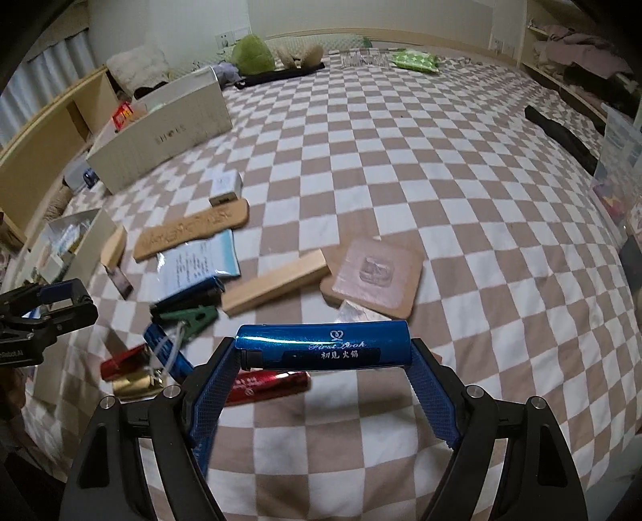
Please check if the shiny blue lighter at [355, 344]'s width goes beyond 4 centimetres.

No.

